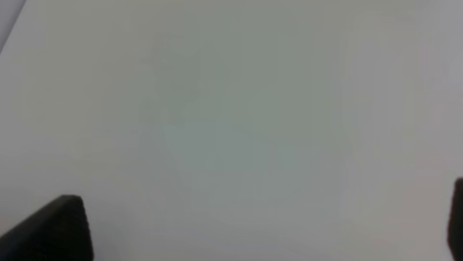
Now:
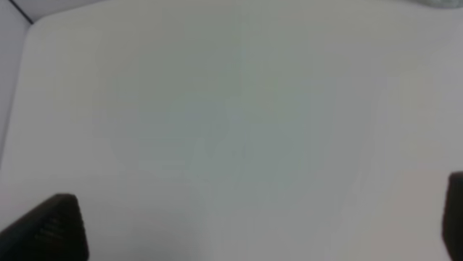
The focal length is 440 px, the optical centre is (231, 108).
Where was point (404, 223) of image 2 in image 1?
[352, 89]
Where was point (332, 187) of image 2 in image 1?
[308, 61]
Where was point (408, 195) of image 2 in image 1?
[359, 75]
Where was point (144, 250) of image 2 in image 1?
[162, 67]
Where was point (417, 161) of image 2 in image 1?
[371, 59]
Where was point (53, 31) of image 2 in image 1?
out of view
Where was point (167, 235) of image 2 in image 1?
[181, 63]
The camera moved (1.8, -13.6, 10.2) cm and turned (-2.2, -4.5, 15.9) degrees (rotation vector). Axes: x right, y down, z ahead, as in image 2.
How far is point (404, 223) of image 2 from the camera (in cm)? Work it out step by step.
Match in image 1: (352, 89)
Lens distortion: small
Corrected for the turn = (352, 89) rotated by (2.2, 4.5, -15.9) degrees = (378, 33)
Parallax in y = 33 - 223 = -190 px
Pixels from centre = 33 - 108 = -75 px
Depth = (focal length · move down - pixels from centre · move ahead) / parallax = (440 · (-13.6) - (-75) · 10.2) / (-190) = (-5984 - (-765)) / (-190) = -5219 / (-190) = 27.5 cm
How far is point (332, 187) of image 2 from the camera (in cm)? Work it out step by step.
Match in image 1: (308, 61)
Lens distortion: small
Corrected for the turn = (308, 61) rotated by (2.2, 4.5, -15.9) degrees = (326, 19)
Parallax in y = 19 - 187 = -168 px
Pixels from centre = 19 - 108 = -89 px
Depth = (focal length · move down - pixels from centre · move ahead) / parallax = (440 · (-13.6) - (-89) · 10.2) / (-168) = (-5984 - (-907.8)) / (-168) = -5076.2 / (-168) = 30.2 cm
